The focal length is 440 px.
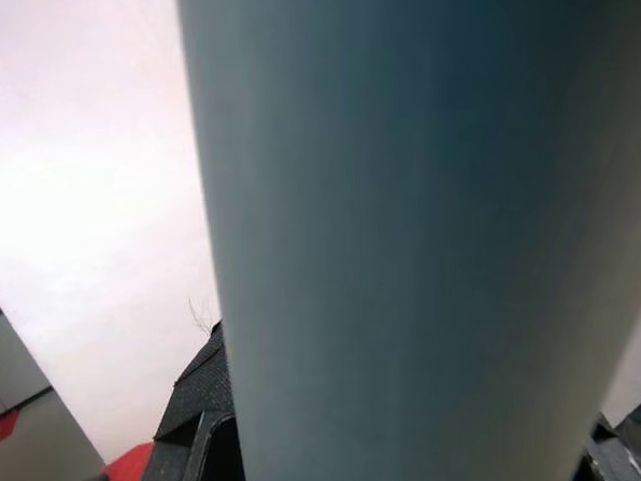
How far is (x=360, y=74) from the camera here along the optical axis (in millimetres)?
39

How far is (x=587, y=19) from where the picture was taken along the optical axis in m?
0.037

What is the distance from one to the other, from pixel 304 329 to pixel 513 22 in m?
0.035

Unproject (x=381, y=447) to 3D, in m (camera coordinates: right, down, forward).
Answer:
(0.007, 0.024, 0.051)

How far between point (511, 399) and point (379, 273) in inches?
0.85

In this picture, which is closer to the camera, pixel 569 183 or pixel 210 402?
pixel 569 183

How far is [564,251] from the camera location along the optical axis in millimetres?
43

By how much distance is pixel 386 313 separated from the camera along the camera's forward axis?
4.5 centimetres

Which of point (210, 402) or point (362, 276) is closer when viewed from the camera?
point (362, 276)

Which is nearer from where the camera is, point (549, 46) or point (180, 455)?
point (549, 46)

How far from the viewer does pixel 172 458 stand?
0.062 m

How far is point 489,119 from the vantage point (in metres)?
0.039

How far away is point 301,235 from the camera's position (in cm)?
4.4

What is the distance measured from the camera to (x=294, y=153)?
42 millimetres

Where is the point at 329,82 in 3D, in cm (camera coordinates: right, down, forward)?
(0.1, -1.5, 4.0)

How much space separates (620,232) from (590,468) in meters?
0.028

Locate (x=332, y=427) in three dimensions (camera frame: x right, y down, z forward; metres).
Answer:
(0.001, 0.022, 0.051)

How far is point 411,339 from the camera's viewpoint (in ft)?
0.149

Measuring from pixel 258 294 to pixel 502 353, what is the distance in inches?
1.06

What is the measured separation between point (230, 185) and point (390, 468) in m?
0.038
